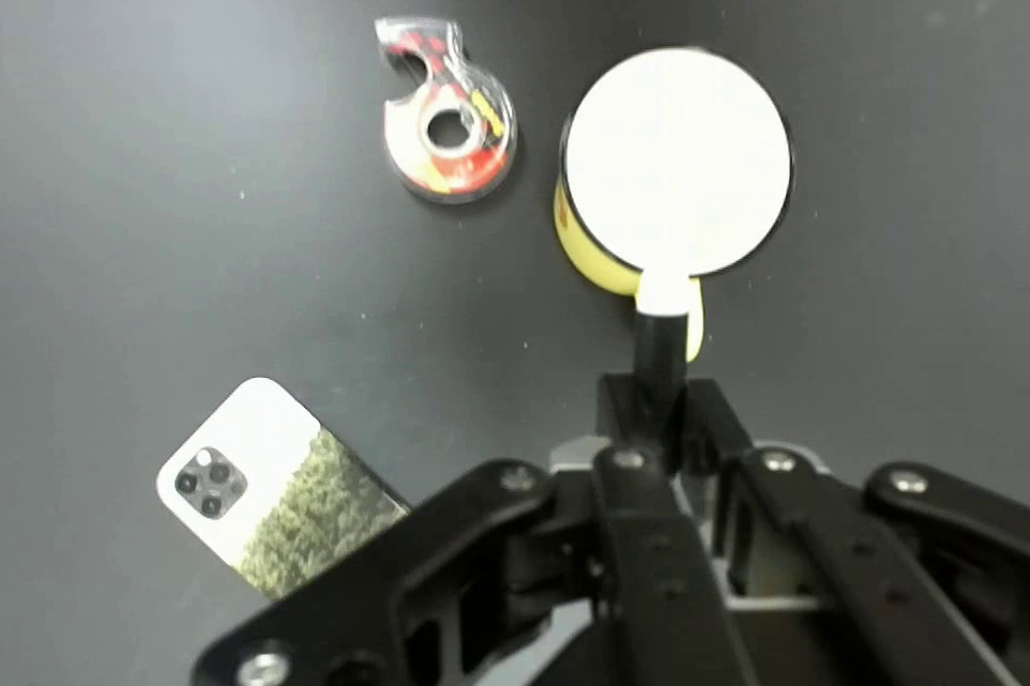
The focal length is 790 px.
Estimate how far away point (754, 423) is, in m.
0.397
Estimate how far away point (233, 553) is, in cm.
36.8
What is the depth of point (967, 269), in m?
0.410
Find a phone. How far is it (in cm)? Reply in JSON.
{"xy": [267, 487], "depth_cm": 37.1}
